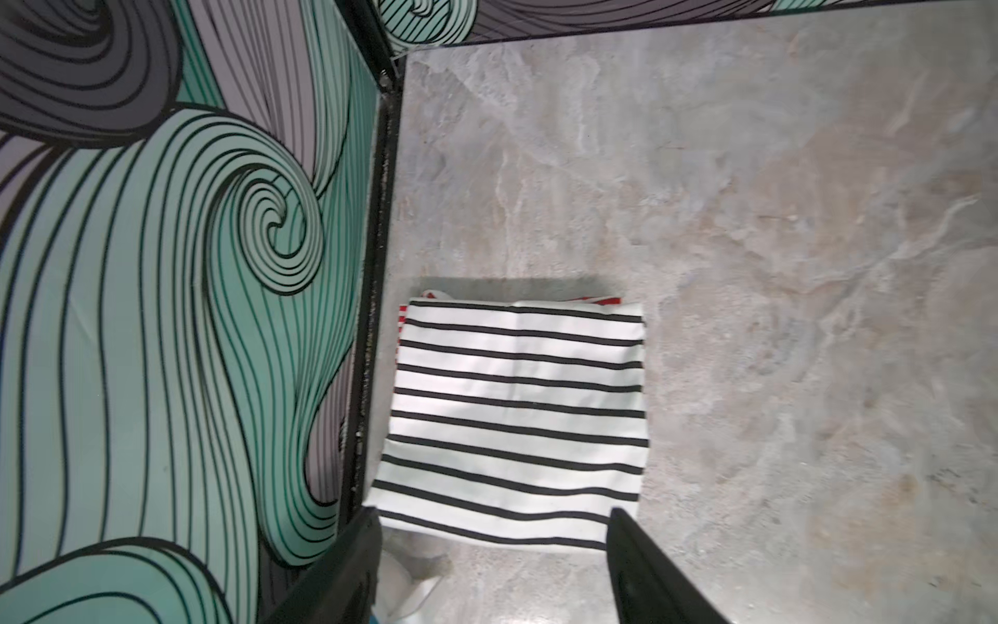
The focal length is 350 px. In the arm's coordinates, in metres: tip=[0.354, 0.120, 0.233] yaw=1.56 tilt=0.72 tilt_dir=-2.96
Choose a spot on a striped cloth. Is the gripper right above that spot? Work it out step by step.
Striped cloth: at (514, 456)
Where the gripper would land: (525, 451)
Gap right in the picture: about -0.008 m
Gap up in the picture: about -0.003 m
Picture right, in the arm's axes = (cos(yaw), sin(yaw)) = (cos(1.56), sin(1.56)) = (0.011, 1.000)
Picture up, in the arm's axes = (-sin(yaw), cos(yaw)) = (-1.000, 0.011)
Move = gap right * picture right + gap up * picture up = -0.008 * (0.011, 1.000) + (-0.003) * (-1.000, 0.011) = (0.003, -0.008) m
New position = tip + move = (0.354, 0.120) + (0.003, -0.008) = (0.357, 0.112) m
Length of the move = sqrt(0.003^2 + (-0.008)^2) = 0.009 m
Lined up (within 0.02 m)? 0.009 < 0.02, so yes
